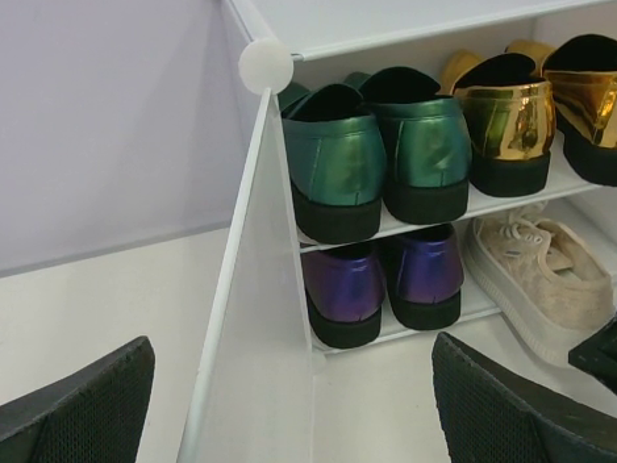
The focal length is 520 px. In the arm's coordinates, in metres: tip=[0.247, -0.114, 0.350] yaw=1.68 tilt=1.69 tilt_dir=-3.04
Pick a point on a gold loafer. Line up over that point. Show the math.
Gold loafer: at (612, 100)
Going straight down, the gripper lands: below the picture
Gap right in the picture ≈ 0.271 m
Gap up in the picture ≈ 0.332 m
Picture right, in the arm's axes = (cos(yaw), sin(yaw)) = (cos(1.68), sin(1.68)) = (-0.109, 0.994)
Picture up, in the arm's axes = (-sin(yaw), cos(yaw)) = (-0.994, -0.109)
Move = gap right · picture right + gap up · picture up = 0.271 · (-0.109, 0.994) + 0.332 · (-0.994, -0.109) = (-0.360, 0.233) m
Goal = tip + move = (0.247, -0.114) + (-0.360, 0.233) = (-0.113, 0.119) m
Length of the move = √((-0.360)² + 0.233²) = 0.429 m
Lined up before the move (within 0.02 m)? 0.429 ≥ 0.02, so no
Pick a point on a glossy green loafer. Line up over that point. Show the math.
Glossy green loafer: at (332, 134)
Going straight down, the gripper lands: below the picture
Gap right in the picture ≈ 0.024 m
Gap up in the picture ≈ 0.278 m
Picture right, in the arm's axes = (cos(yaw), sin(yaw)) = (cos(1.68), sin(1.68)) = (-0.109, 0.994)
Picture up, in the arm's axes = (-sin(yaw), cos(yaw)) = (-0.994, -0.109)
Move = gap right · picture right + gap up · picture up = 0.024 · (-0.109, 0.994) + 0.278 · (-0.994, -0.109) = (-0.279, -0.006) m
Goal = tip + move = (0.247, -0.114) + (-0.279, -0.006) = (-0.032, -0.120) m
Length of the move = √((-0.279)² + (-0.006)²) = 0.279 m
Lined up before the move (within 0.02 m)? 0.279 ≥ 0.02, so no
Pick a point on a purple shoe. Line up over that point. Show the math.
Purple shoe: at (422, 262)
Going straight down, the gripper lands: below the picture
Gap right in the picture ≈ 0.109 m
Gap up in the picture ≈ 0.287 m
Picture right, in the arm's axes = (cos(yaw), sin(yaw)) = (cos(1.68), sin(1.68)) = (-0.109, 0.994)
Picture up, in the arm's axes = (-sin(yaw), cos(yaw)) = (-0.994, -0.109)
Move = gap right · picture right + gap up · picture up = 0.109 · (-0.109, 0.994) + 0.287 · (-0.994, -0.109) = (-0.297, 0.077) m
Goal = tip + move = (0.247, -0.114) + (-0.297, 0.077) = (-0.050, -0.037) m
Length of the move = √((-0.297)² + 0.077²) = 0.307 m
Lined up before the move (within 0.02 m)? 0.307 ≥ 0.02, so no
